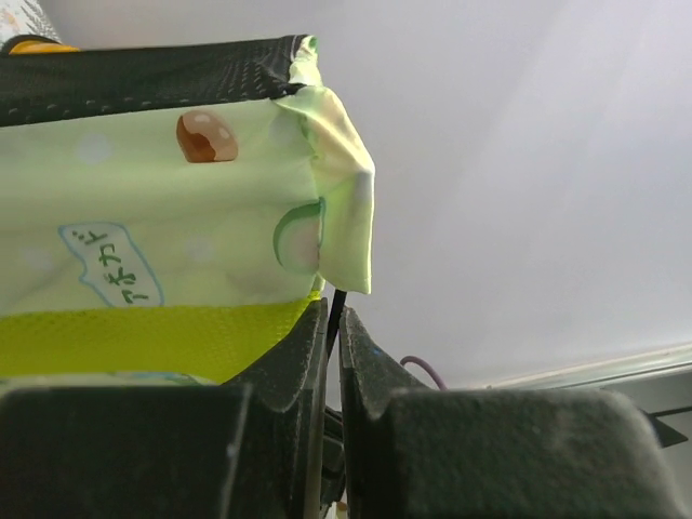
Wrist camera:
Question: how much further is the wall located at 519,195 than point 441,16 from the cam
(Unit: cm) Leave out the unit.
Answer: 12.2

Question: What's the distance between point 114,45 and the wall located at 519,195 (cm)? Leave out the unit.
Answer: 67.0

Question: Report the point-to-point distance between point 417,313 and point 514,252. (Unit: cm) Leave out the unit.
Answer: 21.3

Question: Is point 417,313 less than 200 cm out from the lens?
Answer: Yes.

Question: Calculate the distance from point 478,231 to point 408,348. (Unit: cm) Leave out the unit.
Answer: 30.3

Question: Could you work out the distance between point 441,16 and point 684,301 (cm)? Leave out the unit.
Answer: 70.7

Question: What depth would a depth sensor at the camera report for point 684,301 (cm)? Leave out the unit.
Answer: 80.5

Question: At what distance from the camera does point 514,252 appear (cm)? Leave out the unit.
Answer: 75.1

